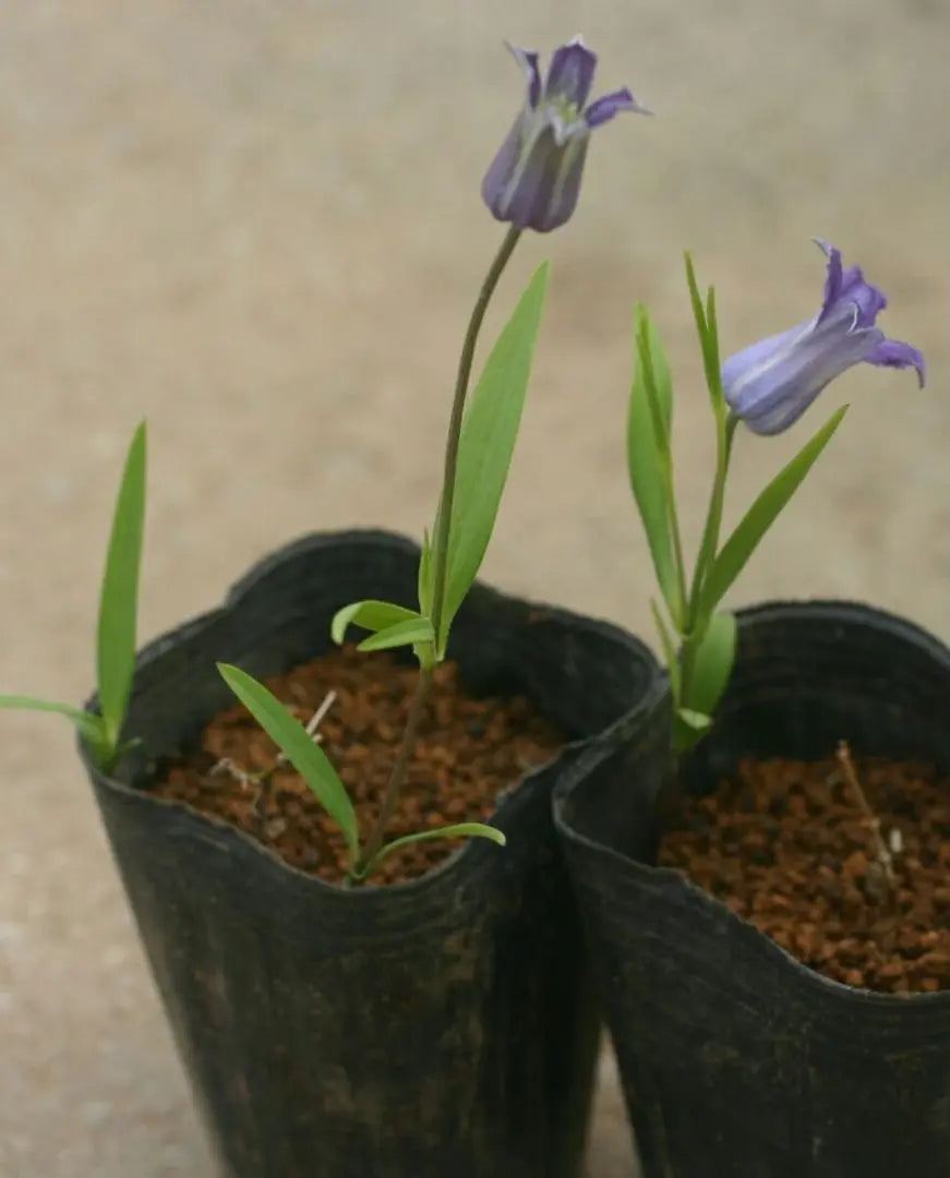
Can you estimate how wide the green flower stem at [437, 550] actually is in m? Digits only.
Answer: 0.002
What size is the green flower stem at [437, 550] along its longest edge in m? Digits only.
Answer: 0.100
Work out how long the young clematis seedling at [473, 432] is. (Unit: m) Digits only.
Answer: 0.131
What's the overall length of the lance-shaped green leaf at [490, 445] in m? Digits only.
Answer: 0.061
will need to grip the dried stick in soil at [872, 825], how wide is it
(Unit: m) Digits only.
Answer: 0.002
